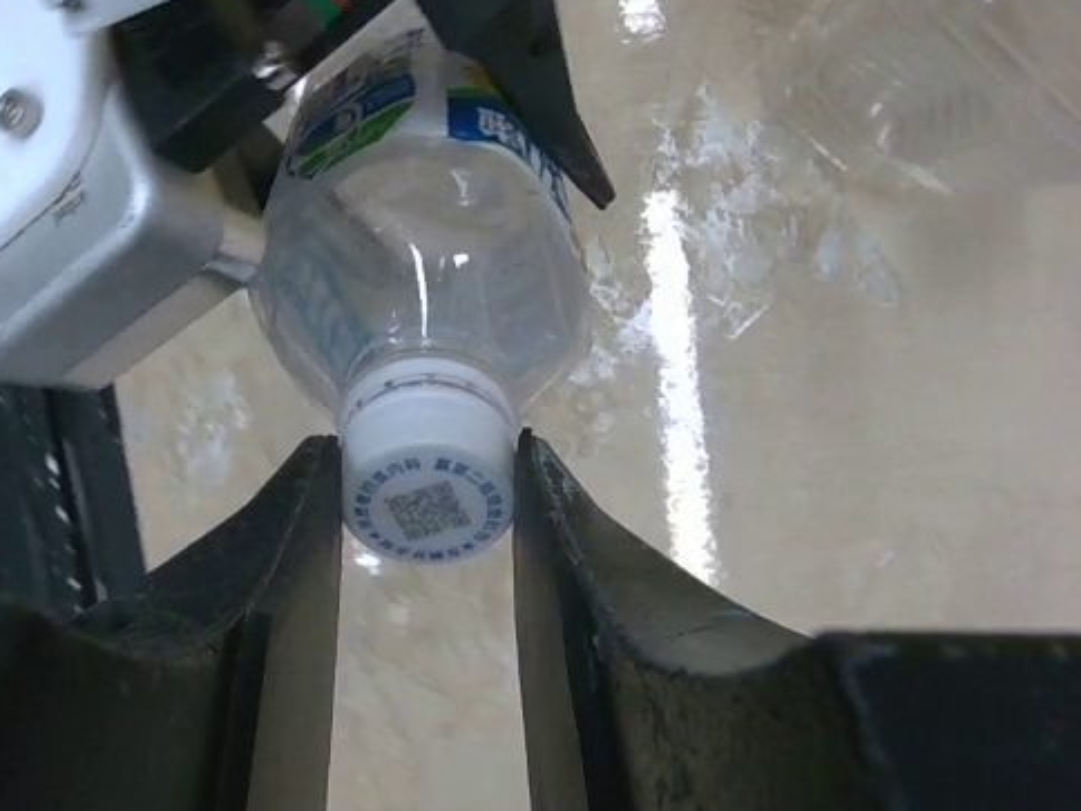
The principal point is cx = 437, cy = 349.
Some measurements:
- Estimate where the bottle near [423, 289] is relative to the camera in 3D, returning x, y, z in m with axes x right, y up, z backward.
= (-0.003, 0.011, -0.167)
